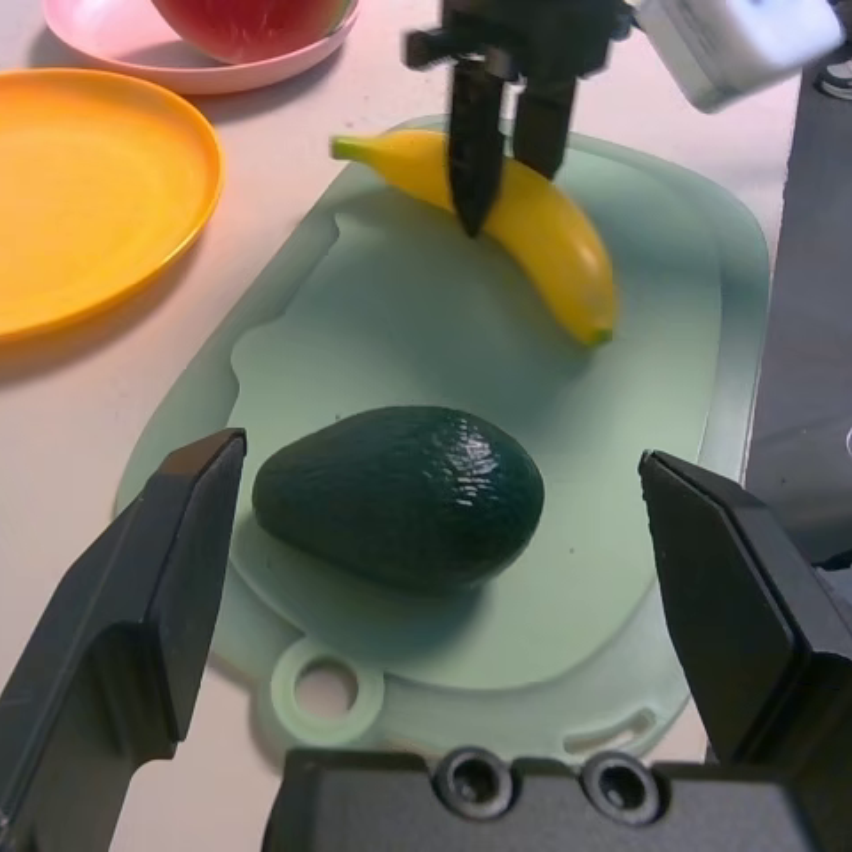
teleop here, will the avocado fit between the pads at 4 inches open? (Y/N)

Y

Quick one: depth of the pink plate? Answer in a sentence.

The depth is 17 inches.

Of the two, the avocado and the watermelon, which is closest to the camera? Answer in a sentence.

The avocado is closer.

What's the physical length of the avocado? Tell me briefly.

About 3 inches.

